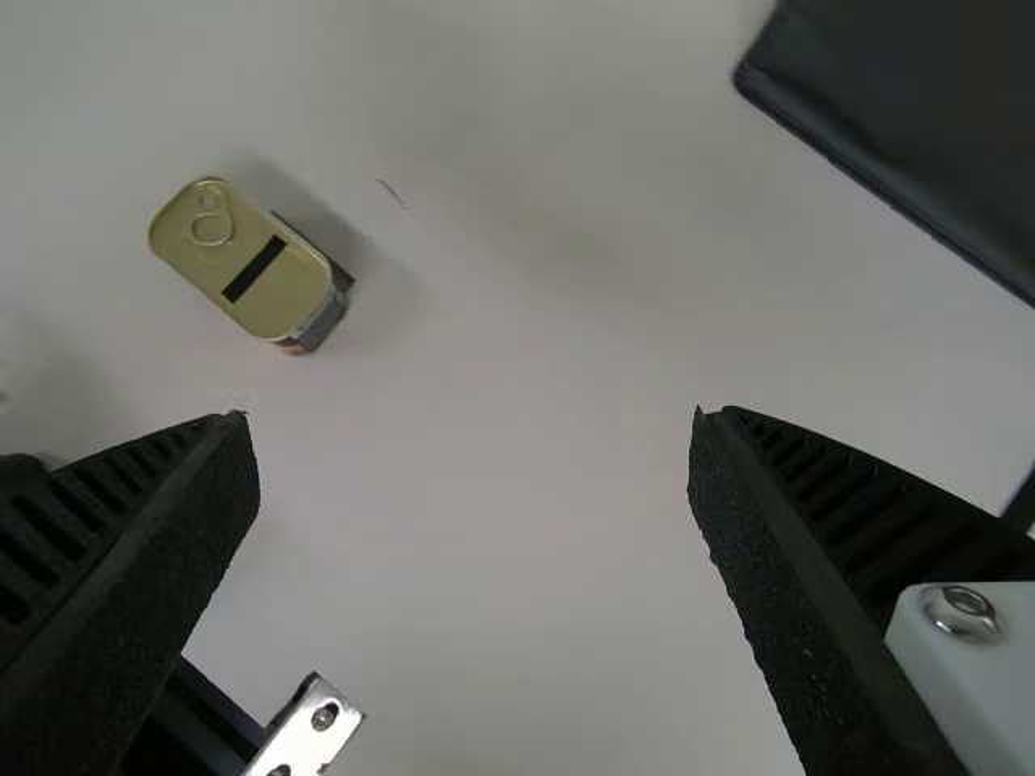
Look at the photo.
Q: The length of the gold tin seen at 232,249 is what, in m?
A: around 0.107 m
Q: how wide the gold tin seen at 232,249 is, in m?
A: Just about 0.055 m.
Q: Find the depth of the gold tin seen at 232,249. In m, please.
A: Estimated at 0.335 m.
